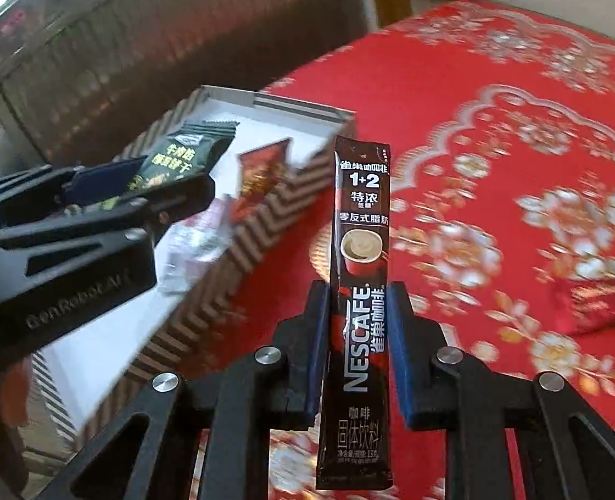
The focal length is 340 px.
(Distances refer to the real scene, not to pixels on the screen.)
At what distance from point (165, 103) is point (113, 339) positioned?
0.441 metres

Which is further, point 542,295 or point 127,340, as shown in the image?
point 127,340

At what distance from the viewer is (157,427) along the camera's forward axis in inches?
2.31

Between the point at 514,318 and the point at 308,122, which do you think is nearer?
the point at 514,318

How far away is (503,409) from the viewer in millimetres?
62

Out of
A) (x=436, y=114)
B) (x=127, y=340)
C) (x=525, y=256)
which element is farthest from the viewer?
(x=436, y=114)

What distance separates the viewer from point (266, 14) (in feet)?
1.694

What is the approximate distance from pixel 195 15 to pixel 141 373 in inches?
21.21

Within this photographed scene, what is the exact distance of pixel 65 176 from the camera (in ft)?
0.464

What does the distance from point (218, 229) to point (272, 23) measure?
0.506 meters

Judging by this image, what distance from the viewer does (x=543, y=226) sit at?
0.187m

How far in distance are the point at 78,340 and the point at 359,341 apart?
260mm

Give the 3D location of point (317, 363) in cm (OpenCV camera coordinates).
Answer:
(0.2, 2.9, 8.4)

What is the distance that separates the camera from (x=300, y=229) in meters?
0.243

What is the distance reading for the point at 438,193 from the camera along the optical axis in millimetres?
228

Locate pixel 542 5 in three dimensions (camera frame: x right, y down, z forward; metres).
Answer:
(0.404, -0.428, 0.368)

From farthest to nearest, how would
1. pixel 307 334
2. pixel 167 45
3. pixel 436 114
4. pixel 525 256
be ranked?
pixel 167 45
pixel 436 114
pixel 525 256
pixel 307 334

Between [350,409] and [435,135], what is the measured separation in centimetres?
24.1

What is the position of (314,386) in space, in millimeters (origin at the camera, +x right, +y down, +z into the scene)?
(1, 33, 78)

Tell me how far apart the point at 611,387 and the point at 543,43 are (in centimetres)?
44.8

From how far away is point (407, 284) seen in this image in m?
0.197

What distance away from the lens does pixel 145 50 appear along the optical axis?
43.8cm

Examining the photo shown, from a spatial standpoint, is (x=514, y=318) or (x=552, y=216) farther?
(x=552, y=216)
